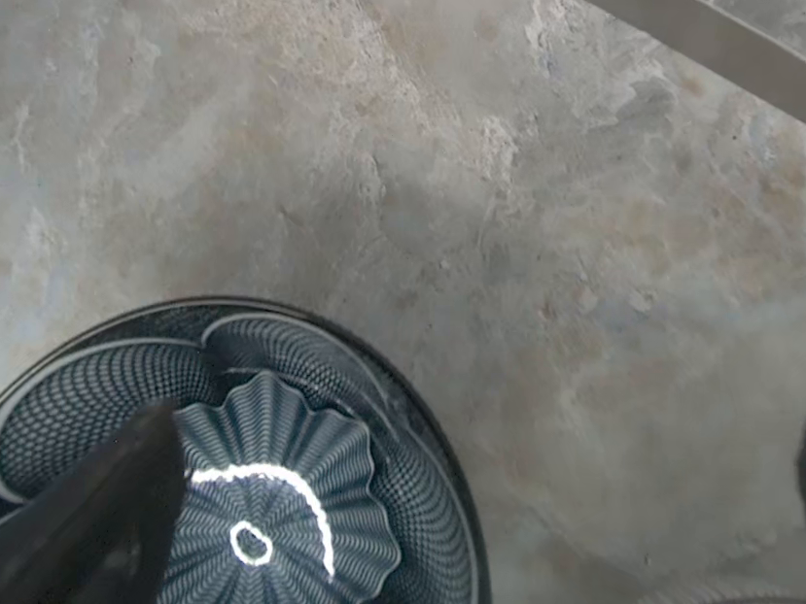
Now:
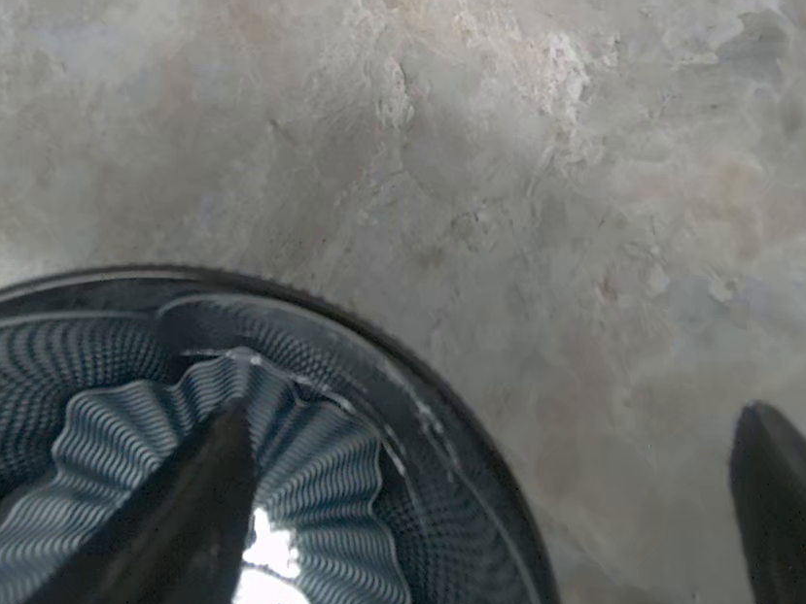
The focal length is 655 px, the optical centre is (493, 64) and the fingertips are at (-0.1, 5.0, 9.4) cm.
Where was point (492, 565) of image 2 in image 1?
[443, 516]
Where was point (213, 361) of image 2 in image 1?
[247, 384]
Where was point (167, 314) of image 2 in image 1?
[209, 338]
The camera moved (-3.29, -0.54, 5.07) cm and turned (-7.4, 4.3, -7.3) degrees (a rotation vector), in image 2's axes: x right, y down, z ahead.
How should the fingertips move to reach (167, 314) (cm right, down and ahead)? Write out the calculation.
Same point in image 1: (209, 338)
Lens distortion: small, but non-square pixels can throw off triangulation
Depth by eye ≈ 9.3 cm
Right of the camera ≈ -4.6 cm
Down from the camera ≈ 3.3 cm
From the fingertips = (right, down, depth) − fingertips = (-4.6, 3.3, 9.3) − (-0.1, 5.0, 9.4) = (-4.5, -1.7, -0.1) cm
If I closed now, would that point be between the fingertips? maybe
